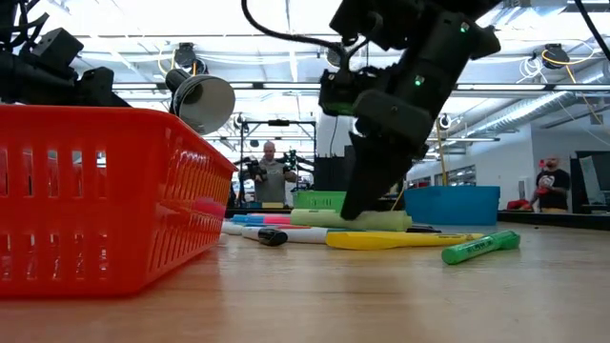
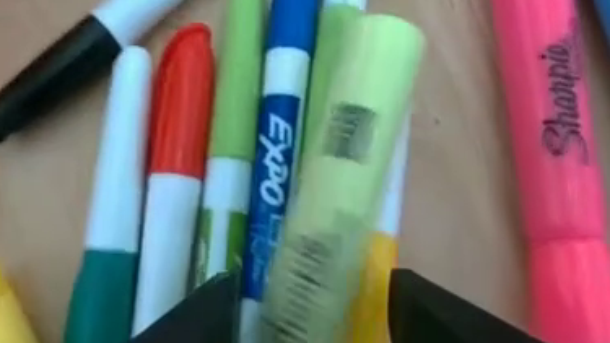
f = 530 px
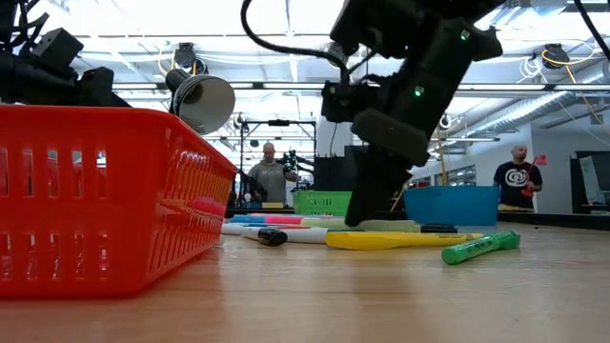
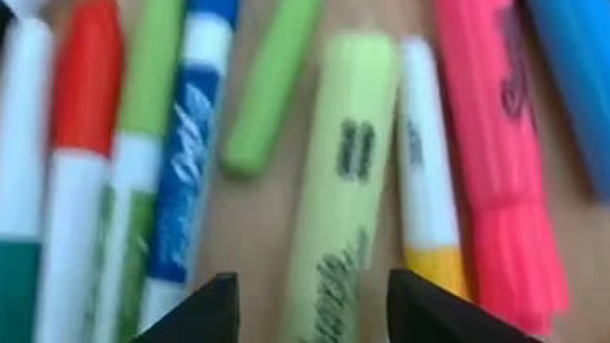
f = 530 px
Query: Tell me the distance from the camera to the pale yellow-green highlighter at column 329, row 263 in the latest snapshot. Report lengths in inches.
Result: It's roughly 4.4 inches from the lens.
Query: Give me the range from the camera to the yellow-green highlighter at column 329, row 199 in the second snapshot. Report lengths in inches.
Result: Roughly 4.4 inches.
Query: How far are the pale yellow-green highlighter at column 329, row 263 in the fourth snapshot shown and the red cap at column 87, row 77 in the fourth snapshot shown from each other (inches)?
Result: My estimate is 2.7 inches.
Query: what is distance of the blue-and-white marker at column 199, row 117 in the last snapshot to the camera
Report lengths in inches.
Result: I'd estimate 4.7 inches.
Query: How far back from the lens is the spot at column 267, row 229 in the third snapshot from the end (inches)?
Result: I'd say 4.7 inches.
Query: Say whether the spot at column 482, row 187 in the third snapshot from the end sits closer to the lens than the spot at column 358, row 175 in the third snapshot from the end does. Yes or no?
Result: no
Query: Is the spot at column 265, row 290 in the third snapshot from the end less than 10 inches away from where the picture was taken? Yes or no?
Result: yes
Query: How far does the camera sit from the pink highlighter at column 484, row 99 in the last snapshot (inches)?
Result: 4.9 inches.
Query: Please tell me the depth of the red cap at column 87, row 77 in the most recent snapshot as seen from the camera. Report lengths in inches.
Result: 4.6 inches.
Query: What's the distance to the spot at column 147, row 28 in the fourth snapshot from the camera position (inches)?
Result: Around 4.8 inches.
